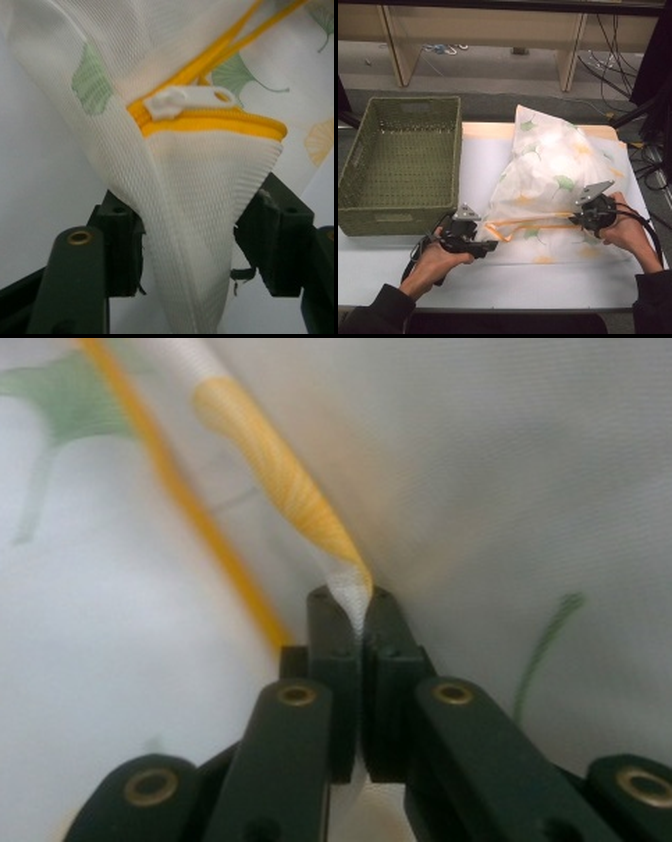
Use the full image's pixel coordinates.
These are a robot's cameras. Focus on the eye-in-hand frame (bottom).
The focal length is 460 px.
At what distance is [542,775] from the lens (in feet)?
0.180

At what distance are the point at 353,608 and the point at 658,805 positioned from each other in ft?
0.183

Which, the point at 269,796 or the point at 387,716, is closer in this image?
the point at 269,796

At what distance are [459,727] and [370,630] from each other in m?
0.028

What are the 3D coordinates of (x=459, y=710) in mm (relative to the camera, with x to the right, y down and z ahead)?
(17, 17, 67)

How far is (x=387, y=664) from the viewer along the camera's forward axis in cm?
7.8

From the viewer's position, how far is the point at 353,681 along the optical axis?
7.9 cm

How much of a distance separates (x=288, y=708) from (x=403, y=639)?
28 millimetres

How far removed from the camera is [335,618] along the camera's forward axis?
93 mm

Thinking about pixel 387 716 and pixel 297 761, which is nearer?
pixel 297 761

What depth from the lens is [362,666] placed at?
83 mm

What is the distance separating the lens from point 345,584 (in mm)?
100

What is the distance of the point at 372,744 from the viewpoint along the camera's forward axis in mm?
78

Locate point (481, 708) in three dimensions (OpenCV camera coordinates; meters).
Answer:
(0.021, 0.017, 0.068)

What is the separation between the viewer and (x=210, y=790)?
0.188ft
